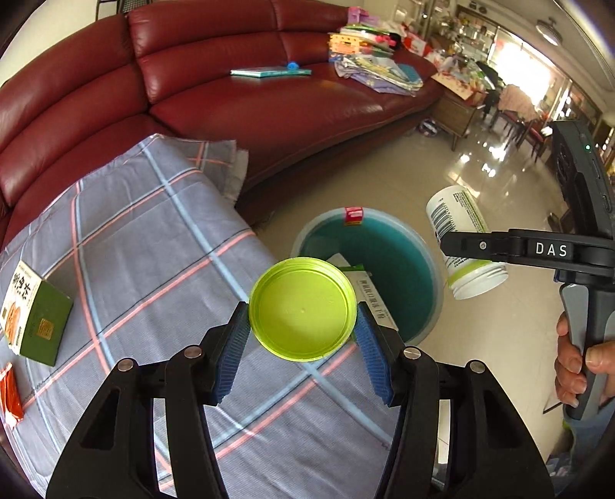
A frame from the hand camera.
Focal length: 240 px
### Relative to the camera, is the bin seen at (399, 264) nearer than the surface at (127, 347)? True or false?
False

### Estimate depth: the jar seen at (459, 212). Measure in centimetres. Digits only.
16.0

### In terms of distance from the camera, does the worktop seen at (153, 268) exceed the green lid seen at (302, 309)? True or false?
True

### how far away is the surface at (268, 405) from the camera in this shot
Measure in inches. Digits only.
6.6

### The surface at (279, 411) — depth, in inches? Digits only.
6.5

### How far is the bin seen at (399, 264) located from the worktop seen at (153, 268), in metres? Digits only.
0.386

